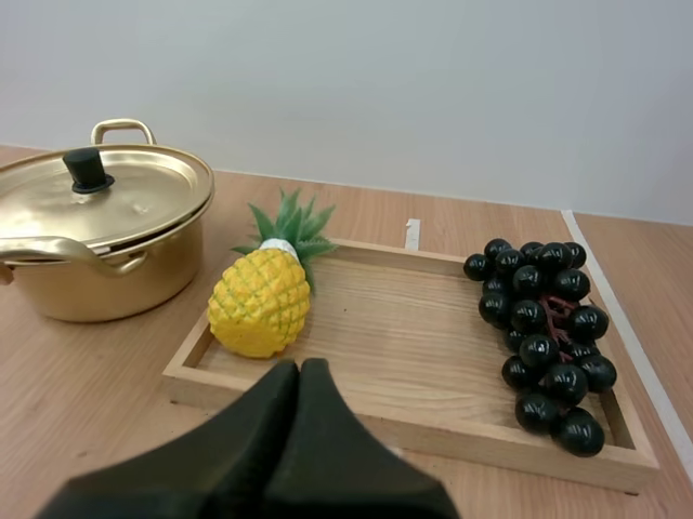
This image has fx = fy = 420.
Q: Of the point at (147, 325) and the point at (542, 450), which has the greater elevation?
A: The point at (542, 450)
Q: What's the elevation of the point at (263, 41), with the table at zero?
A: ~0.145 m
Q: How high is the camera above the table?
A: ~0.219 m
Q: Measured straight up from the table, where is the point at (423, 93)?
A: ~0.109 m
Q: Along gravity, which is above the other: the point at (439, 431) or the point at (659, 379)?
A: The point at (439, 431)
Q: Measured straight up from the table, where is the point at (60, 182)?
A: ~0.077 m
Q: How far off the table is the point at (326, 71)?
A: ~0.122 m
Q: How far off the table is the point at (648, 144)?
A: ~0.080 m
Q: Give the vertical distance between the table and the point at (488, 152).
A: ~0.055 m
